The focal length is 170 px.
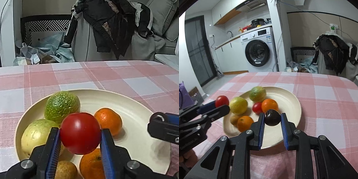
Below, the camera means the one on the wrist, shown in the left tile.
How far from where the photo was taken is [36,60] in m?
1.46

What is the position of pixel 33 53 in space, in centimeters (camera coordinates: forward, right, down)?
(169.9, -60.3, -38.9)

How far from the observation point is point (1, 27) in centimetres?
140.4

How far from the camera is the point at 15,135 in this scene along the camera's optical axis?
8.21 inches

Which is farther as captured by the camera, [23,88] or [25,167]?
[23,88]

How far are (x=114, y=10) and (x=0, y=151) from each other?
3.824 feet

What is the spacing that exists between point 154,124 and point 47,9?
2539 millimetres

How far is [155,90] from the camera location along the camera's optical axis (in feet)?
1.40

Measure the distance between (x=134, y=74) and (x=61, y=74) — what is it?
227 mm

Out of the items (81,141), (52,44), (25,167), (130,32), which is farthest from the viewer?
(52,44)

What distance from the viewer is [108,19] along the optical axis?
1.08m

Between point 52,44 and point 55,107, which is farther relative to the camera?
point 52,44

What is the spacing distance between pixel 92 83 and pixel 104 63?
0.16m

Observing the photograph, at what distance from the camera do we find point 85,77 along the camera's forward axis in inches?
17.49

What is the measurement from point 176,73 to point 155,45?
3.314ft

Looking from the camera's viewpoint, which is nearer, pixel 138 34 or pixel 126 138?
pixel 126 138

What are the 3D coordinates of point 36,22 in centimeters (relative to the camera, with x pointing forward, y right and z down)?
(218.3, -75.4, -97.9)

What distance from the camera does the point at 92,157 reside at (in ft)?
0.61

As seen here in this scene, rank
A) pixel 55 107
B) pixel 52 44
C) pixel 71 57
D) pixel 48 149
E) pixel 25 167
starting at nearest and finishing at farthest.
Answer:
pixel 25 167
pixel 48 149
pixel 55 107
pixel 71 57
pixel 52 44

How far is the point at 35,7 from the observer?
2217 millimetres

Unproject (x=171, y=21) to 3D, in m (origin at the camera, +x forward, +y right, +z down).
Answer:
(1.784, 1.045, -0.852)

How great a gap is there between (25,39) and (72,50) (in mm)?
838

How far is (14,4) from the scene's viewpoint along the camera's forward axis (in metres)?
1.45
